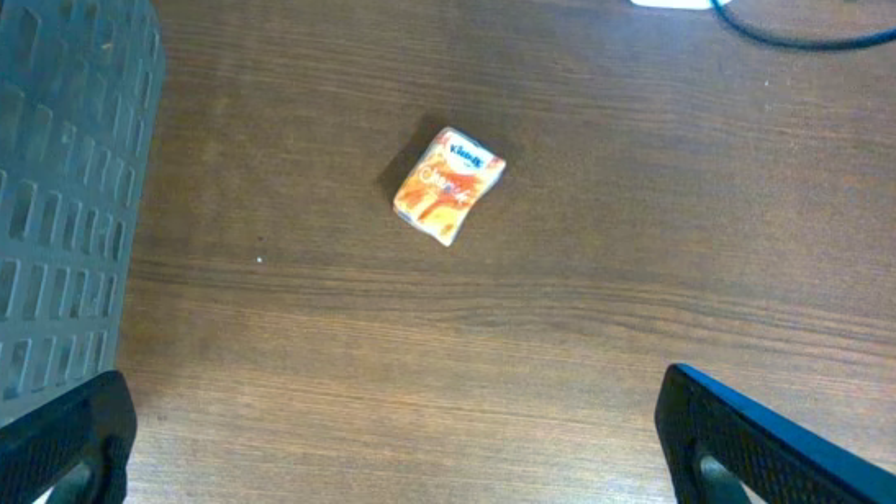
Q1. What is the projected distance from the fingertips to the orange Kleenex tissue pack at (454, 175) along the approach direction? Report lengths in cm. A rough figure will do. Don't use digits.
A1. Thirty centimetres

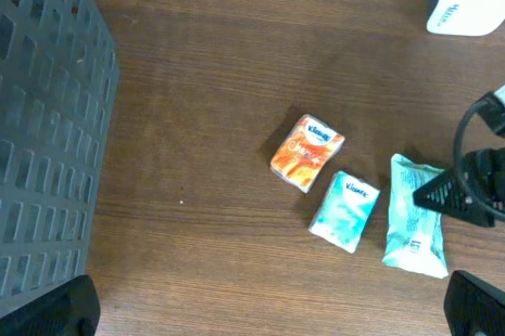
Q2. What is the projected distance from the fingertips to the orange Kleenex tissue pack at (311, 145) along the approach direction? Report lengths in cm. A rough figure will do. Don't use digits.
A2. Thirty centimetres

